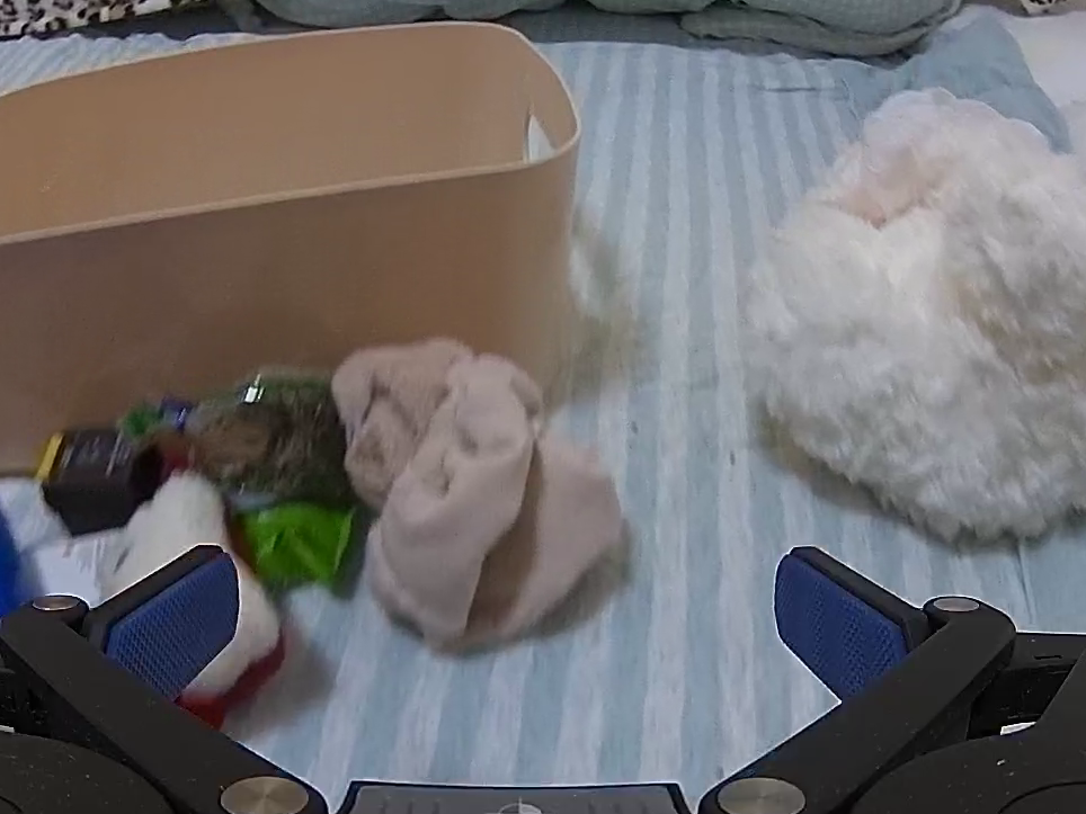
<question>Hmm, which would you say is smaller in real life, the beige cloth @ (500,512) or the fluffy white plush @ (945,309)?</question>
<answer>The beige cloth.</answer>
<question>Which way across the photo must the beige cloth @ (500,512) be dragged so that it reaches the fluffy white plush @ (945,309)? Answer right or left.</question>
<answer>Right.</answer>
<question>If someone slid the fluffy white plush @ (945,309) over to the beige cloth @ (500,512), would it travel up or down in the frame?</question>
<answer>Down.</answer>
